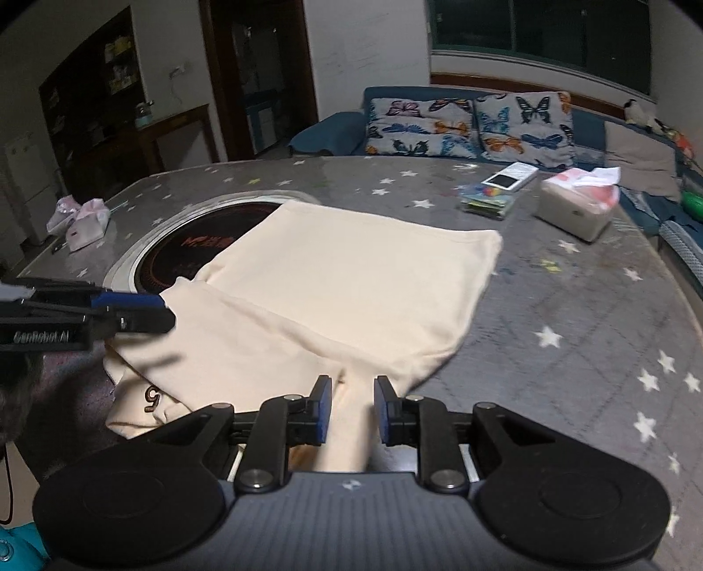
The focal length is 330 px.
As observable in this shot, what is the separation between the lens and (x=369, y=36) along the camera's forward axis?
61.10 inches

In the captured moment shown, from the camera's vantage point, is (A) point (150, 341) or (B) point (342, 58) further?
(B) point (342, 58)

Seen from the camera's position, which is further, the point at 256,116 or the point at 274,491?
the point at 256,116

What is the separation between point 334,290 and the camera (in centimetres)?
28.5

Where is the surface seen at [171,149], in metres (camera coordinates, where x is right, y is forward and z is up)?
(-1.606, 2.362, 1.379)

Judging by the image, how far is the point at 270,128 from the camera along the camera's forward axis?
124.85 inches

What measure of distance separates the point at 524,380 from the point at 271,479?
7.80 inches

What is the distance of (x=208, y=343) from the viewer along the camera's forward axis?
0.237 m

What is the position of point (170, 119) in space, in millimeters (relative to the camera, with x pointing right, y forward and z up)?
(-1298, 1802, 1324)

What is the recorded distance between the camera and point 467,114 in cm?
157.0

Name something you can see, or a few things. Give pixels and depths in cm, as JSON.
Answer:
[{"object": "blue butterfly-cushioned sofa", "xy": [466, 119], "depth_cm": 157.6}]

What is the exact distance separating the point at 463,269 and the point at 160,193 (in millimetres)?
657

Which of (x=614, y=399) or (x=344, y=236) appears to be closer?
(x=614, y=399)

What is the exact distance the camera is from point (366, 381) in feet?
0.632

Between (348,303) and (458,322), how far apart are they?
9.0 cm

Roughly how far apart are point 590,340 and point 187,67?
2.959 m

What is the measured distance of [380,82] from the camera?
1762 millimetres

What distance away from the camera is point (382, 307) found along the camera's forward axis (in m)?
0.260
